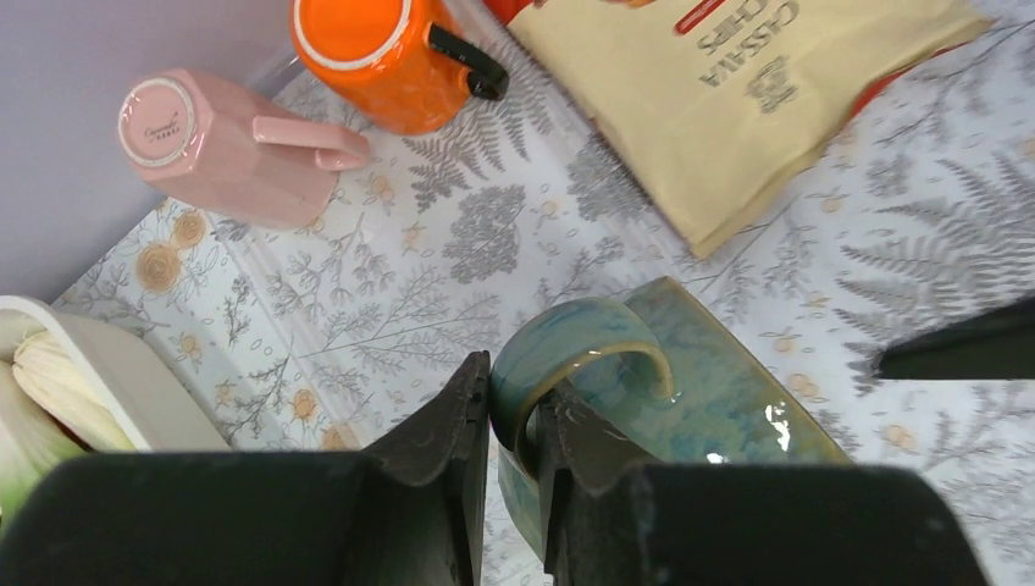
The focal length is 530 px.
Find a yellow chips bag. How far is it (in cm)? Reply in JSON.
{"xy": [745, 98], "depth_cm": 30.7}
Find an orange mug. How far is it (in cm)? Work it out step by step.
Location: (378, 55)
Edges: (306, 67), (503, 67)
Apparent size = 503 − 306 = 197 px
Physical size ≈ 11.1 cm
Depth = focal length × physical size ÷ apparent size = 530 × 11.1 ÷ 197 = 29.9 cm
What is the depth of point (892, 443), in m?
0.305
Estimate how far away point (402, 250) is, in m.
0.366
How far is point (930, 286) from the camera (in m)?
0.303
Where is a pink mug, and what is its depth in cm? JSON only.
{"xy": [220, 141], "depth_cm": 27.7}
